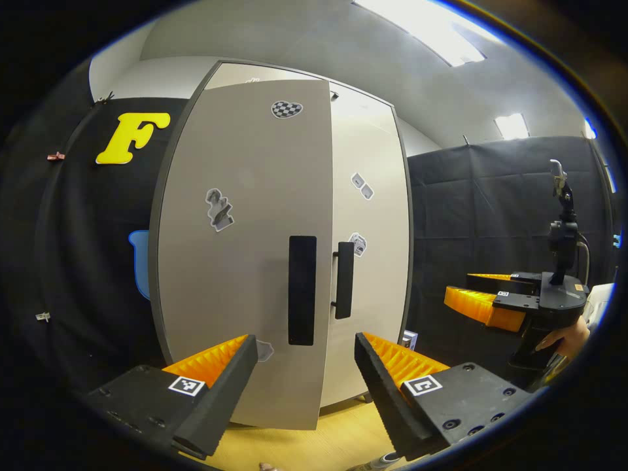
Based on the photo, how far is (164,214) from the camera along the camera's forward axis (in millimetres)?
237

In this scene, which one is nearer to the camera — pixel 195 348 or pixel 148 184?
pixel 195 348

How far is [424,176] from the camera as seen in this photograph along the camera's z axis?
124.2 centimetres

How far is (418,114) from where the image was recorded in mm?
1895

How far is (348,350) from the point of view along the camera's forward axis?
1.302 ft

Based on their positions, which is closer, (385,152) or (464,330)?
(385,152)

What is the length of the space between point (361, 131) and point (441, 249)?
98.8 centimetres

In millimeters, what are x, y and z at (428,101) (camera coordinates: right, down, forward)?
(1275, -1676, 1595)

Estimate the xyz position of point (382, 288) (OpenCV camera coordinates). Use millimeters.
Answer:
(155, 134, 442)

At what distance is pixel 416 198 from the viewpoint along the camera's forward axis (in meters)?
1.281

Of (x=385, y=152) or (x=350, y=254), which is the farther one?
(x=385, y=152)

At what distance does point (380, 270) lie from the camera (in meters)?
0.442

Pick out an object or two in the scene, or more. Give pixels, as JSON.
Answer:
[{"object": "cabinet", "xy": [281, 248]}]

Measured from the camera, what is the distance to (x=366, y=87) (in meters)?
1.655

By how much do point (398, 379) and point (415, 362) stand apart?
0.83 inches

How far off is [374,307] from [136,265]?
0.782 meters

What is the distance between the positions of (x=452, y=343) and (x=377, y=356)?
129.7 cm

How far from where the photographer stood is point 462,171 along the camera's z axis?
1.011 meters
